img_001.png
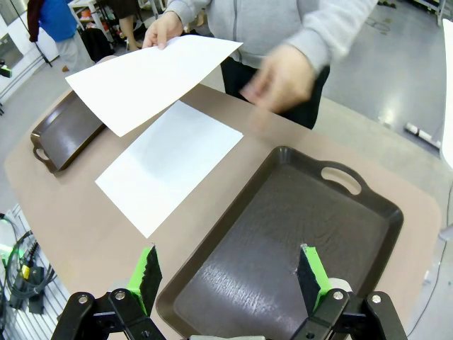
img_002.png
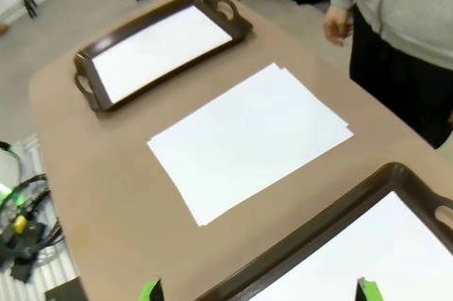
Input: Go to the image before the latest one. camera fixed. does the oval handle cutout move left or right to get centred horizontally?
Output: Left.
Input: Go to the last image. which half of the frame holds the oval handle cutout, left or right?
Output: Right.
